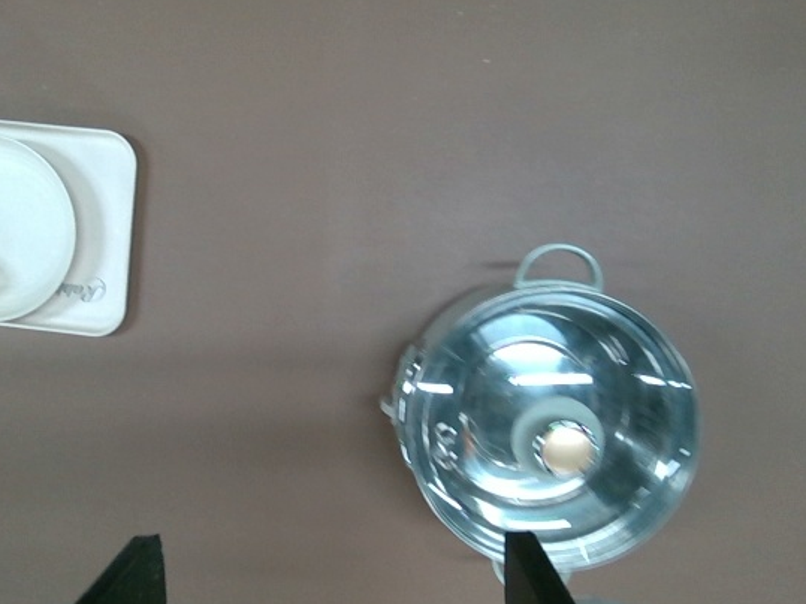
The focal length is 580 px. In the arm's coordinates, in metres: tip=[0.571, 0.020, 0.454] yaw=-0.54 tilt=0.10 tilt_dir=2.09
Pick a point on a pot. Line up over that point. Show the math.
Pot: at (549, 419)
Going straight down, the gripper lands at: (395, 359)
Gap right in the image ≈ 0.124 m
Gap up in the image ≈ -0.028 m
Image right, in the arm's axes = (cos(yaw), sin(yaw)) = (cos(-0.54), sin(-0.54)) = (0.858, -0.514)
Image up, in the arm's axes = (-sin(yaw), cos(yaw)) = (0.514, 0.858)
Move = gap right · image right + gap up · image up = 0.124 · (0.858, -0.514) + (-0.028) · (0.514, 0.858) = (0.092, -0.088) m
Goal = tip + move = (0.571, 0.020) + (0.092, -0.088) = (0.663, -0.068) m
Length of the move = √(0.092² + (-0.088)²) = 0.127 m
Already lined up (within 0.02 m)? 0.127 ≥ 0.02, so no
